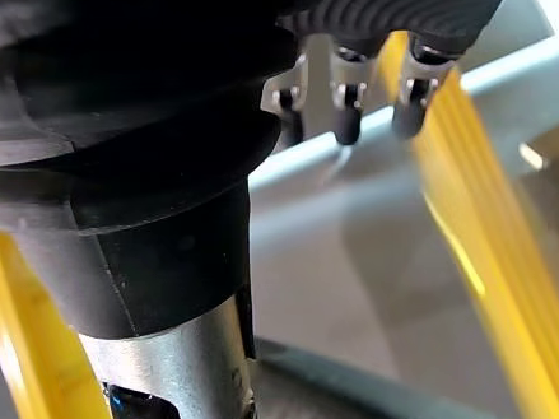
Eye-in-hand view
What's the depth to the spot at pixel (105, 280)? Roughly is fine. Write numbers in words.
Eight centimetres.
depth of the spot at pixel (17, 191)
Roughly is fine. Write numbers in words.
Six centimetres.
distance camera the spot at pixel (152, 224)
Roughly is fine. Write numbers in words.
Seven centimetres.
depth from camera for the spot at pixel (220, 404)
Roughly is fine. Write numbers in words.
Ten centimetres.
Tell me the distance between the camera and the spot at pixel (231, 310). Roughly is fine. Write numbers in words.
Nine centimetres.
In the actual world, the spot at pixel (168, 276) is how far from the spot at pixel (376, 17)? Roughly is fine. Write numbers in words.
Nine centimetres.
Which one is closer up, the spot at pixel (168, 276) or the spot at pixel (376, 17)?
The spot at pixel (168, 276).
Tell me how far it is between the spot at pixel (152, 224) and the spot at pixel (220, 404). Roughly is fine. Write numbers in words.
Five centimetres.
